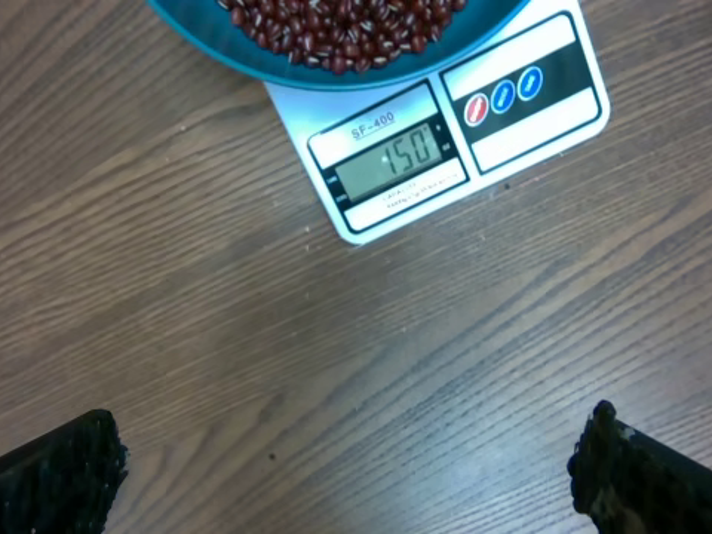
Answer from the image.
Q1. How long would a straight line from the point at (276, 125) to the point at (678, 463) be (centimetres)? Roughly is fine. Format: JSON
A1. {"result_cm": 24}

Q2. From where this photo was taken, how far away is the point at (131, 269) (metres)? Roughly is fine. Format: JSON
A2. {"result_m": 0.28}

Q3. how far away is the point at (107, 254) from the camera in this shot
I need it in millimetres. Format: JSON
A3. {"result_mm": 281}

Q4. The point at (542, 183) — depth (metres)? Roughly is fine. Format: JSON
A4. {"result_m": 0.27}

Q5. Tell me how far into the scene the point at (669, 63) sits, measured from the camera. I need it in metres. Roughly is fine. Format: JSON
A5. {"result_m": 0.25}

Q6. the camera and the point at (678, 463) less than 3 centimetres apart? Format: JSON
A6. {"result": false}

